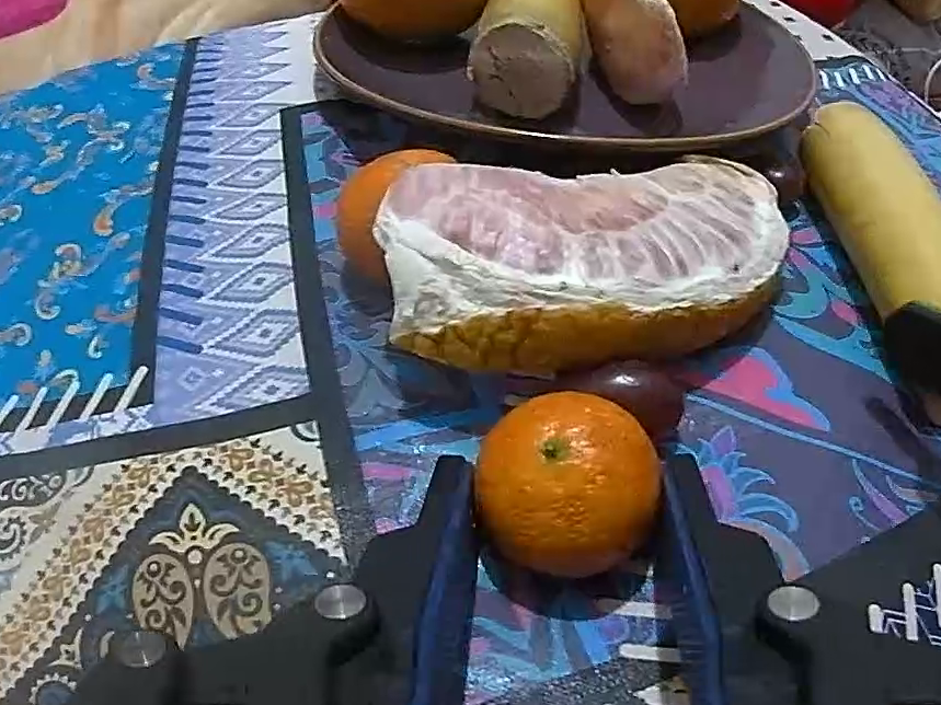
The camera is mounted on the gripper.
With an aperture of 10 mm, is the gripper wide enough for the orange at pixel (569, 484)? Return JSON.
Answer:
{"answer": false}
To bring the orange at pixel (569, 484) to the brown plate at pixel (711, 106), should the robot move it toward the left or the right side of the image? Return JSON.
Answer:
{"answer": "right"}
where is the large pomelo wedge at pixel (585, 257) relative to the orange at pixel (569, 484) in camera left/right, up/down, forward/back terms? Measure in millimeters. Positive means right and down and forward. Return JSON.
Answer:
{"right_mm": 3, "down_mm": -38, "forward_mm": 32}
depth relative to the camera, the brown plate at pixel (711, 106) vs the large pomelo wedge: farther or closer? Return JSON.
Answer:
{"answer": "farther"}
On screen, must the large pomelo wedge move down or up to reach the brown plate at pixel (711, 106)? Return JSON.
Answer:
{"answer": "up"}
